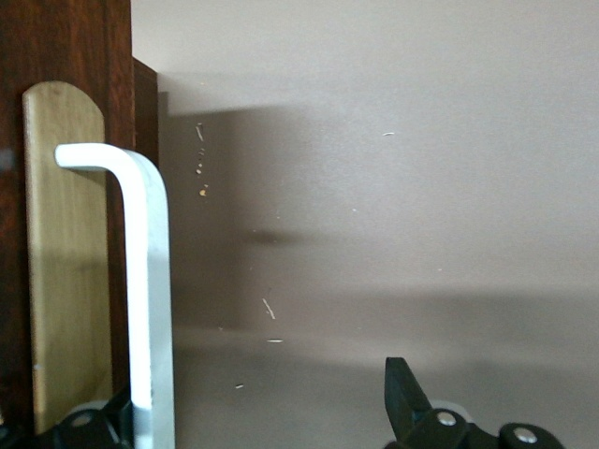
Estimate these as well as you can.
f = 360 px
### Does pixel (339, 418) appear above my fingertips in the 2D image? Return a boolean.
false

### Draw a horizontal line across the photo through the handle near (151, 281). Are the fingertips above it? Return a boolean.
false

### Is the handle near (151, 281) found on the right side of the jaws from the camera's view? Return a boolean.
false

